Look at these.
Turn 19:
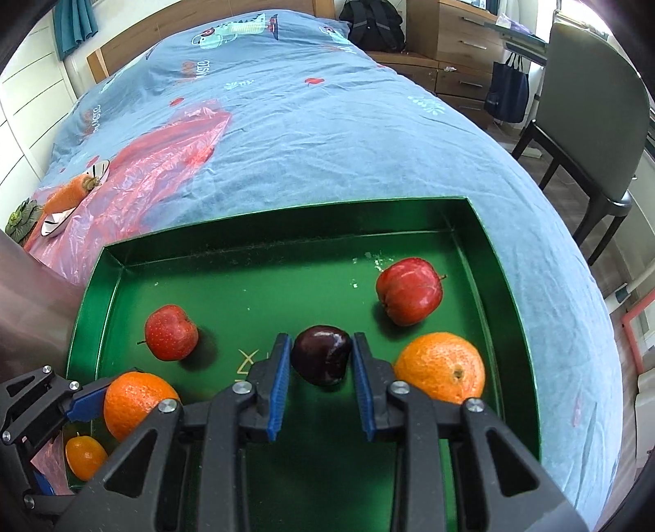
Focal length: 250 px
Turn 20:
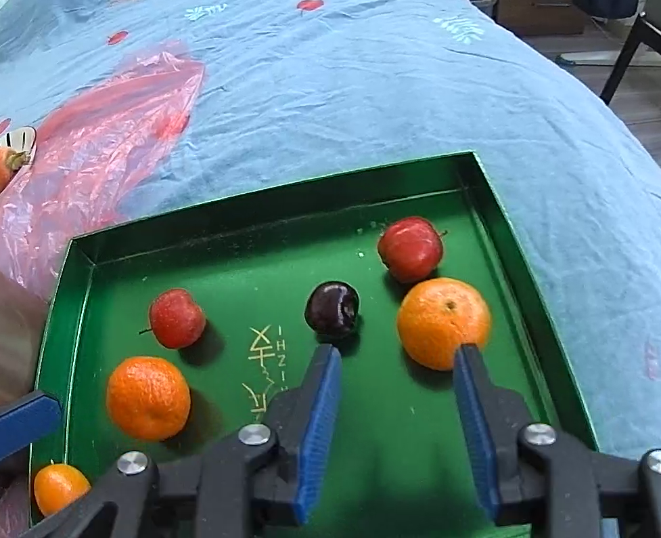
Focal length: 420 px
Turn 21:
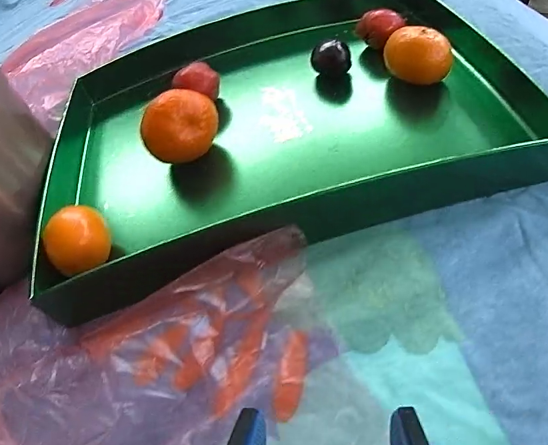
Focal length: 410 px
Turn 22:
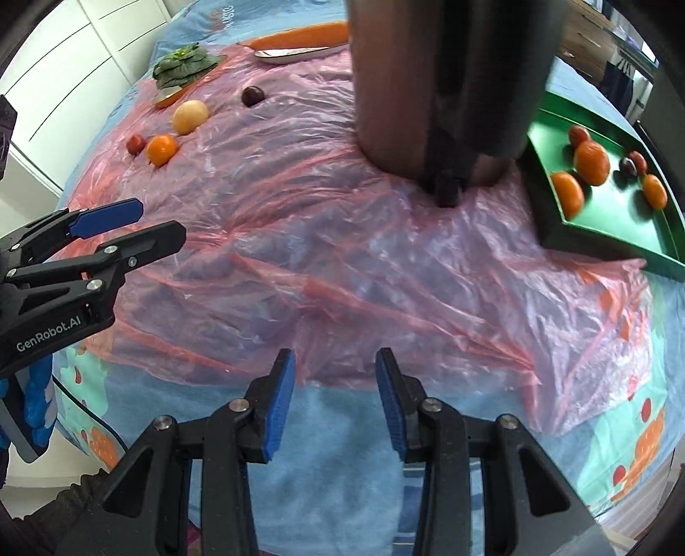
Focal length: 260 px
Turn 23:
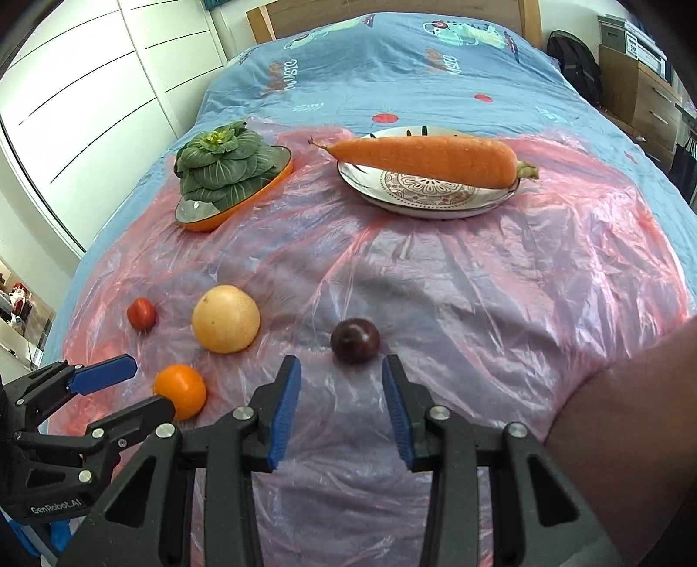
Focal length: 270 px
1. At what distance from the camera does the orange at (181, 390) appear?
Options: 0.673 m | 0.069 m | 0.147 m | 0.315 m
0.147 m
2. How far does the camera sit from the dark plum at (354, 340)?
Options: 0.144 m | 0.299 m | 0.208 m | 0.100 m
0.144 m
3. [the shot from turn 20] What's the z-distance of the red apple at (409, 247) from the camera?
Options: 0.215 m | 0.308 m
0.215 m
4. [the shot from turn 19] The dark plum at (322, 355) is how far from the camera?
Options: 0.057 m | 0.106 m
0.106 m
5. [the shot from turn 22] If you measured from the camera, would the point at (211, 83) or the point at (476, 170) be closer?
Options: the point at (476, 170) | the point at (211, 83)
the point at (476, 170)
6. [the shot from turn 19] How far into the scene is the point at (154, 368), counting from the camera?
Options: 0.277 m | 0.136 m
0.136 m
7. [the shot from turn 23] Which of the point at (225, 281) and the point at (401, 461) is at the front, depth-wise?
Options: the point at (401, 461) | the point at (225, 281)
the point at (401, 461)
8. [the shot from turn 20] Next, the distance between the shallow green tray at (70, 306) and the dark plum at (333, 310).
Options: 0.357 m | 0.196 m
0.196 m
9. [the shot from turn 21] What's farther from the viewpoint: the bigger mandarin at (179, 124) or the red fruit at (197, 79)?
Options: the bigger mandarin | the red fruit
the red fruit
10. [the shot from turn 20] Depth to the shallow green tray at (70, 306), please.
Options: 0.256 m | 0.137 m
0.256 m
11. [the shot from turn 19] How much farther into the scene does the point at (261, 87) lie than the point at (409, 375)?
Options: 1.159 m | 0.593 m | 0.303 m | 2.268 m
0.303 m
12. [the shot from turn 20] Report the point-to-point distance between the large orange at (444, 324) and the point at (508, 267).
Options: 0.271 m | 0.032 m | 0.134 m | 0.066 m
0.066 m
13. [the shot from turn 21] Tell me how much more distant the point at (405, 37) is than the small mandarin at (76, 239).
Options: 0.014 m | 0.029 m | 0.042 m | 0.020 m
0.042 m
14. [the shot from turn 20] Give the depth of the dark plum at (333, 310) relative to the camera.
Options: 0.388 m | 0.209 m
0.209 m
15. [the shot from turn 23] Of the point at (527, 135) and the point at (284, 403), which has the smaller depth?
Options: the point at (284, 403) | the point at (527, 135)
the point at (284, 403)
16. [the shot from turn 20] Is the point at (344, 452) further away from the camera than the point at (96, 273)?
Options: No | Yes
No
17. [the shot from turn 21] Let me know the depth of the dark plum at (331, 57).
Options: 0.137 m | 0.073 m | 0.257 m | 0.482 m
0.257 m
